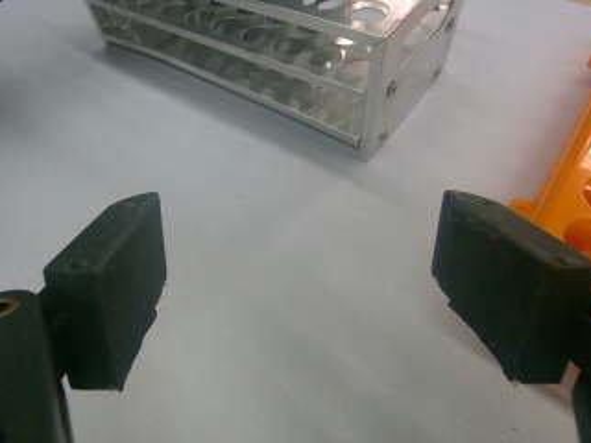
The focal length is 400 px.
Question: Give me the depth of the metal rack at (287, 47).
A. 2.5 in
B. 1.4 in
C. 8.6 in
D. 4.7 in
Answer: C.

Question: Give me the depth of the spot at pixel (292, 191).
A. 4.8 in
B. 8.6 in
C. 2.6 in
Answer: B.

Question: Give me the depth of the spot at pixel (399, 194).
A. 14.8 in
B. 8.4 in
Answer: B.

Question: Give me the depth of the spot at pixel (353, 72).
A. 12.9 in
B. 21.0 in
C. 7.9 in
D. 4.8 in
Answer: C.

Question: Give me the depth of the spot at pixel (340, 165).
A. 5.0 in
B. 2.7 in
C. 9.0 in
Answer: C.

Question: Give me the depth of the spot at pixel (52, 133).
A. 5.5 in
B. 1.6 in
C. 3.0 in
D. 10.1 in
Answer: D.

